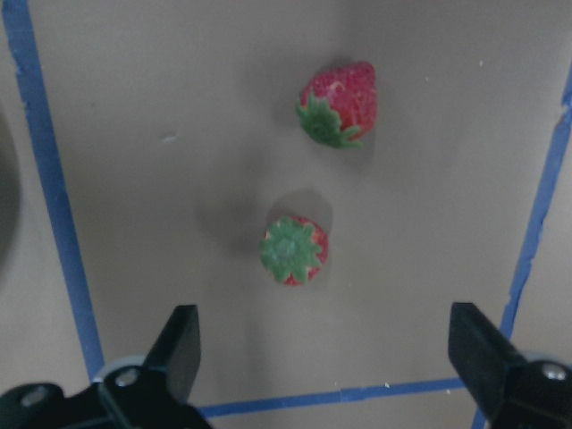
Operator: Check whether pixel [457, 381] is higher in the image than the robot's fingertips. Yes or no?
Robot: No.
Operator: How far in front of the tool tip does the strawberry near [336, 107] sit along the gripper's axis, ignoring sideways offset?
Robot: The strawberry near [336, 107]: 1.2cm.
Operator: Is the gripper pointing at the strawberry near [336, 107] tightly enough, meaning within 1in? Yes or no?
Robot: no
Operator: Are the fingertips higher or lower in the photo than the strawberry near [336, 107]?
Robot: The fingertips are lower in the photo.
